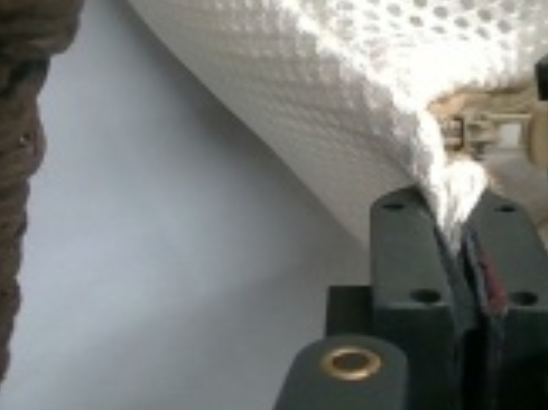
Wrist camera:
### Give me the range from the camera to the spot at pixel (x=38, y=1). (Unit: cm) A rough figure will do.
6 centimetres

### What distance is the spot at pixel (x=341, y=384) from the camera at in cm? A rough figure will do.
7 centimetres

### What depth would a depth sensor at the camera report for the spot at pixel (x=210, y=186) in cm? A rough figure will do.
17 centimetres

### Which is closer to where the photo was taken from, the spot at pixel (x=169, y=404) or the spot at pixel (x=415, y=189)?
the spot at pixel (x=415, y=189)

### Check: the spot at pixel (x=307, y=132) nearer than 26 centimetres to camera? Yes or no?
yes

